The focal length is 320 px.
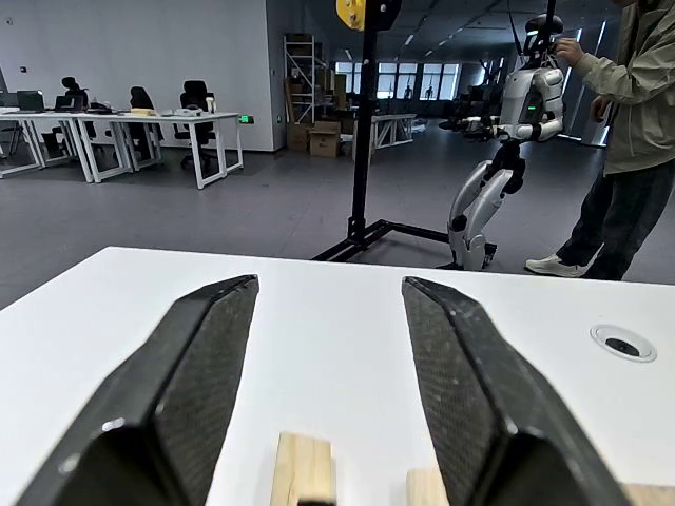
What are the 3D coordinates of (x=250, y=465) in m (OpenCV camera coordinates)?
(-0.060, 0.134, 0.220)

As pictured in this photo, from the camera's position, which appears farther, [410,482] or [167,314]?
[410,482]

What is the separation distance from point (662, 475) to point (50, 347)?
53.1 cm

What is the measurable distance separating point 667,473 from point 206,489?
1.042 ft

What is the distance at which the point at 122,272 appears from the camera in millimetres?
447

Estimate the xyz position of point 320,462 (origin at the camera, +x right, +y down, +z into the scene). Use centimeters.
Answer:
(-1.2, 12.1, 20.1)

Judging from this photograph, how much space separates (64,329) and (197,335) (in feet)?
1.27

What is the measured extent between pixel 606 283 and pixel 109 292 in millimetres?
670

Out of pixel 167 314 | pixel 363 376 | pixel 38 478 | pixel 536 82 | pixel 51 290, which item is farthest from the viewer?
pixel 536 82

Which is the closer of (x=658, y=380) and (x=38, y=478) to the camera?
(x=38, y=478)

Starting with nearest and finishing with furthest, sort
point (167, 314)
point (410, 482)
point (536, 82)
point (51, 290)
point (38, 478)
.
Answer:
1. point (38, 478)
2. point (167, 314)
3. point (410, 482)
4. point (51, 290)
5. point (536, 82)

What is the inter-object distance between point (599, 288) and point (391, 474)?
0.41 metres

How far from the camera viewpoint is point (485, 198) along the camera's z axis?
4.973ft

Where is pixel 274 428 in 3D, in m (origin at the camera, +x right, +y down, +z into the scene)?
(-0.049, 0.121, 0.244)

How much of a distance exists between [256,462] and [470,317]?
21.5 cm

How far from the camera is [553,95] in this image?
4.213 feet

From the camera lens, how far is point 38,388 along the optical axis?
274 mm

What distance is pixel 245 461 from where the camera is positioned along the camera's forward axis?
0.22 metres

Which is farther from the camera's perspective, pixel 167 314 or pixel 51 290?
pixel 51 290

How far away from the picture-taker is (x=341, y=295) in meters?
0.41

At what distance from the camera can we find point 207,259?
0.49 m

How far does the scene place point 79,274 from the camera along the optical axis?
1.447ft

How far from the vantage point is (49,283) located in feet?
1.38
